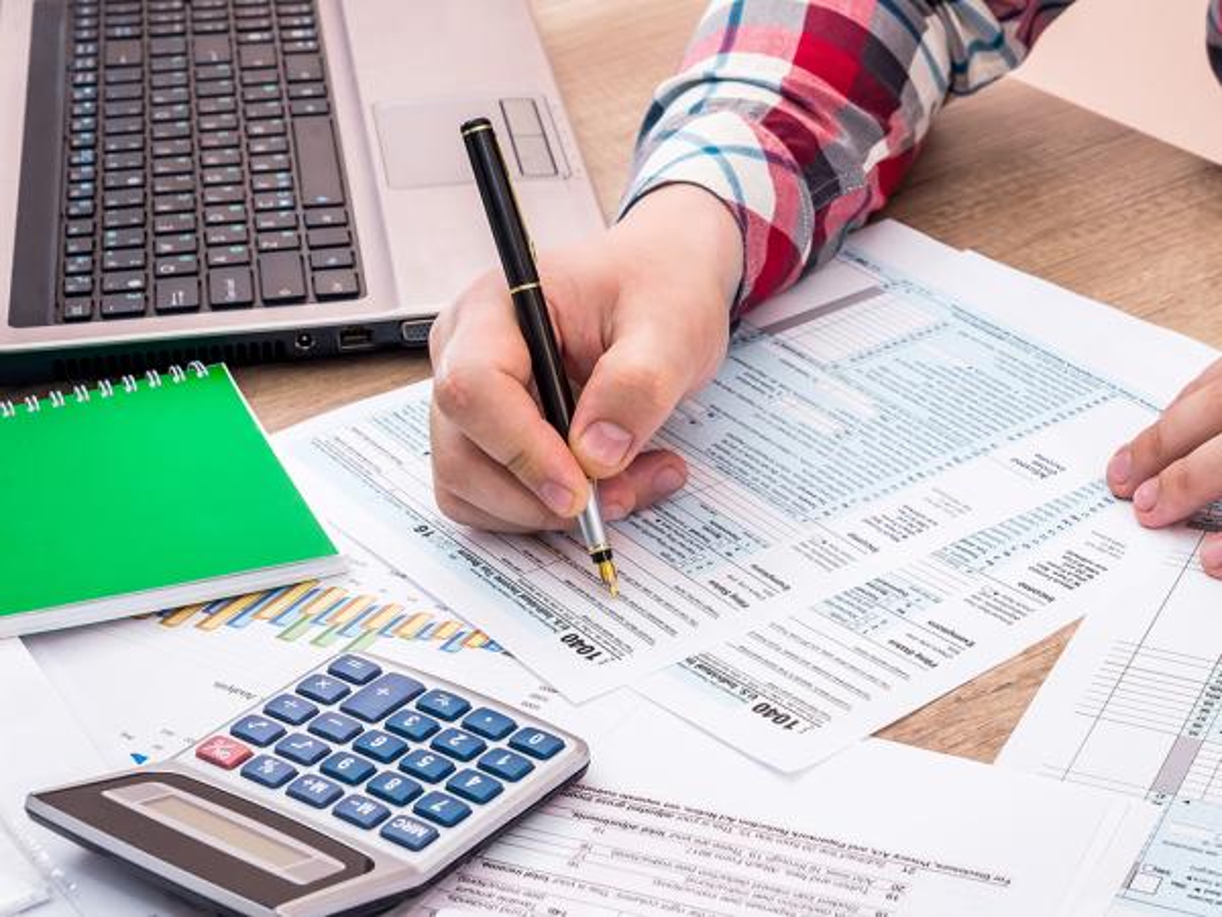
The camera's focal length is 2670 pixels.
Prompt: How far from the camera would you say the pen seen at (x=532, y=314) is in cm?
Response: 75.8 centimetres.

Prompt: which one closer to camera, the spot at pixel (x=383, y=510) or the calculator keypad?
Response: The calculator keypad.

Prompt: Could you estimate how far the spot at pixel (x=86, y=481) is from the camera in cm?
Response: 77.6 centimetres.

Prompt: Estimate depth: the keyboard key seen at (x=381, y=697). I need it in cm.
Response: 68.7 centimetres.

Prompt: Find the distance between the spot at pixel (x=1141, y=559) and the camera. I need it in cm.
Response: 75.1 centimetres.

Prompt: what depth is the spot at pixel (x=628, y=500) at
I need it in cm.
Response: 77.1 centimetres.

